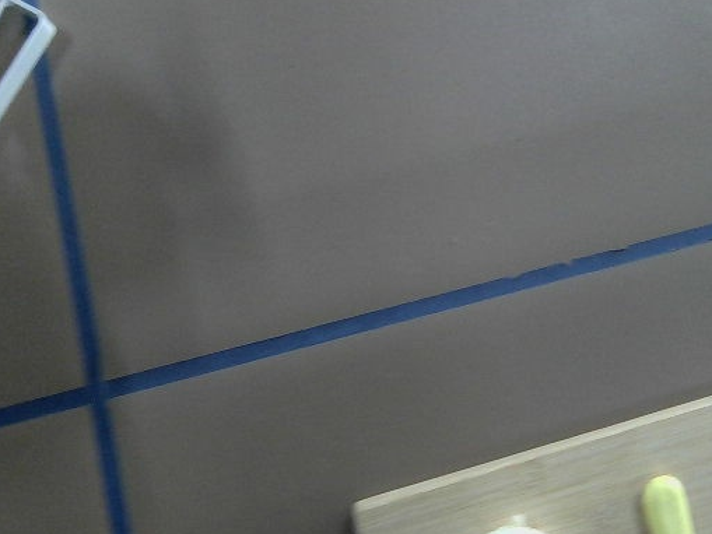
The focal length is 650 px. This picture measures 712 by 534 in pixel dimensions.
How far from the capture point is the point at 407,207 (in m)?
0.376

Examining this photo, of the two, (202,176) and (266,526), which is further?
(202,176)

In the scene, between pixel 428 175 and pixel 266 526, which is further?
pixel 428 175

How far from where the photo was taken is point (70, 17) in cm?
39.1

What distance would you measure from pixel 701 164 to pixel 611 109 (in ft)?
0.205

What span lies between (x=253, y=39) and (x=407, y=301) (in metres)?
0.178

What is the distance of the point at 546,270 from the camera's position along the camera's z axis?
14.56 inches

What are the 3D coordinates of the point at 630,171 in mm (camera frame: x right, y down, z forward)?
(162, -57, 379)

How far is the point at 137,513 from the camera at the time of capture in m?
0.349

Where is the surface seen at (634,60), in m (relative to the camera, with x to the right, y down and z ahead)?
(0.168, -0.125, 0.389)

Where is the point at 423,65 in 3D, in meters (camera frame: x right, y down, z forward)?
(0.040, -0.120, 0.388)

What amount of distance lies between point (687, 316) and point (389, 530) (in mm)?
208

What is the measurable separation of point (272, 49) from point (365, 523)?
27.2 cm

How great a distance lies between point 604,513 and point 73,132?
0.360m

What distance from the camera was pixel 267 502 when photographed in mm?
350

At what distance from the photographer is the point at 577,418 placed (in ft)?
1.169

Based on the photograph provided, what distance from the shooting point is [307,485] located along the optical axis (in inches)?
13.84

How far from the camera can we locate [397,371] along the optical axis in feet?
1.185

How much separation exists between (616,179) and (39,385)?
1.130 feet

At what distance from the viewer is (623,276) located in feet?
1.212

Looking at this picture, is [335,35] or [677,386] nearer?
[677,386]
